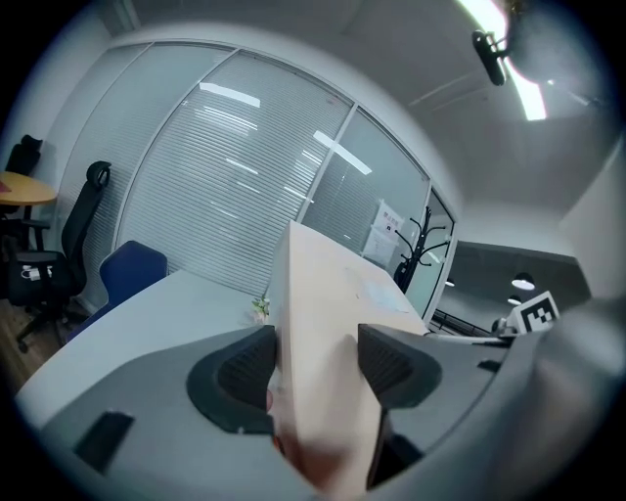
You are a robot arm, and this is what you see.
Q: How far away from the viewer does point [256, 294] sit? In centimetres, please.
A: About 83.7 centimetres.
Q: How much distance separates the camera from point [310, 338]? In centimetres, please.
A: It's 8.9 centimetres away.
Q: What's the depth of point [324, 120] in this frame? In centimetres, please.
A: I'd say 83.8 centimetres.
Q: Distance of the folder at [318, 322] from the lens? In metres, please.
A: Somewhere near 0.098 metres.
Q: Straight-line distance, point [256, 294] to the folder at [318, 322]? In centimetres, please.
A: About 84.7 centimetres, straight-line.
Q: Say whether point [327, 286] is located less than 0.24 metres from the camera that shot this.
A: Yes.
